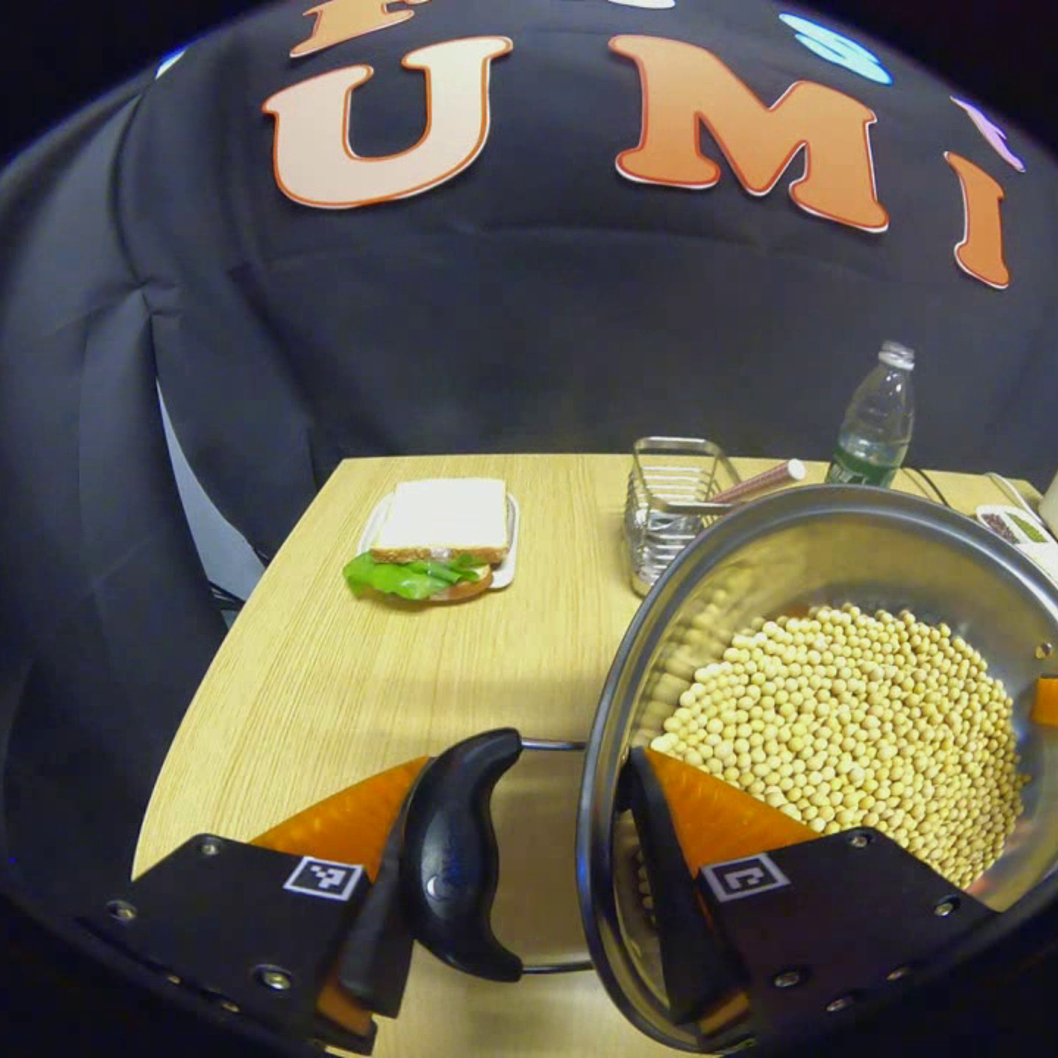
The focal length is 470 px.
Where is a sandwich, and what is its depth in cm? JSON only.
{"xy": [438, 545], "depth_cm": 33.5}
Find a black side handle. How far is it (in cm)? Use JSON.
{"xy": [450, 850], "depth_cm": 8.0}
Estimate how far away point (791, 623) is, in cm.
18.7
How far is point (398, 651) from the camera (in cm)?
31.5
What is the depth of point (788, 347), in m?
0.49
